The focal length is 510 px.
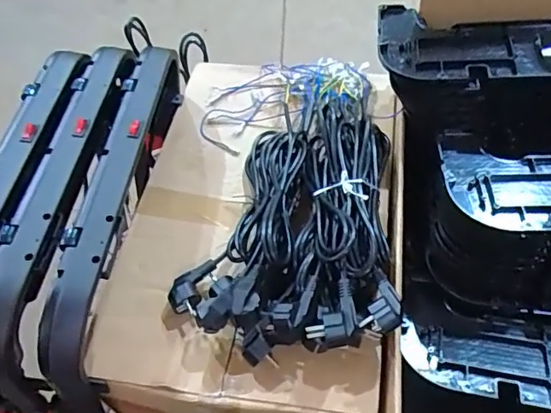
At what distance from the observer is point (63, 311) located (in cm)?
52.3

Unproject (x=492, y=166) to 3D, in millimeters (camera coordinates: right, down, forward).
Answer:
(276, -50, 648)

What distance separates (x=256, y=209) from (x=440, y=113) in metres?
0.28

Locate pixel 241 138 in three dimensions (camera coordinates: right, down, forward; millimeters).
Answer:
(-52, -104, 786)

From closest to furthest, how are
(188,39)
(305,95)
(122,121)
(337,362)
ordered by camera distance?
(337,362), (122,121), (305,95), (188,39)

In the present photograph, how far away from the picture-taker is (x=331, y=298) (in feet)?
1.88

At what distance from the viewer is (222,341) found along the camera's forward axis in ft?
1.97

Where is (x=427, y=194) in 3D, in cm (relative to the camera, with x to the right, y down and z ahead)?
(21.3, -1.7, 71.6)

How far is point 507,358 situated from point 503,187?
206 millimetres

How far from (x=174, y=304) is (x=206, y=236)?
11.9 centimetres

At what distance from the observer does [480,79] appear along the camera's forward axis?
0.64 m

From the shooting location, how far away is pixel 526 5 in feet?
2.83

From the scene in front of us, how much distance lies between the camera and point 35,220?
0.56 m

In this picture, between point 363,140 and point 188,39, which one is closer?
point 363,140

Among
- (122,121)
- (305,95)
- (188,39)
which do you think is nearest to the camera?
(122,121)

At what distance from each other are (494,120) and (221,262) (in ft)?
1.34

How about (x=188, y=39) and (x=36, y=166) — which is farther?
(x=188, y=39)

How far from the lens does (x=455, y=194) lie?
643 mm

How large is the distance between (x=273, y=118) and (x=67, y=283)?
40.9 centimetres

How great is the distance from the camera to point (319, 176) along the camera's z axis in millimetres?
719

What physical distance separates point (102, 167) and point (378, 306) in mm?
352

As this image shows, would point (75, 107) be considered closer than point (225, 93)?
Yes

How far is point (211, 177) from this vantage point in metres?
0.75
